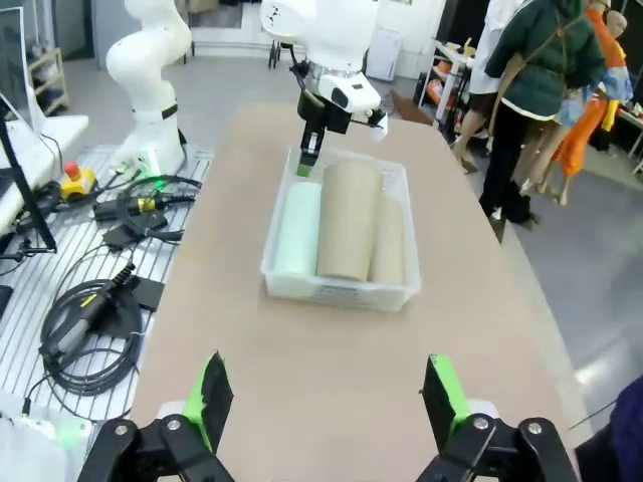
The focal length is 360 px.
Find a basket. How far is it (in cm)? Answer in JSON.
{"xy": [345, 293], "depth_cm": 48.6}
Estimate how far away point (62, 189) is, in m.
0.735
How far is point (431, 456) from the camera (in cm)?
38.0
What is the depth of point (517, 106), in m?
1.533
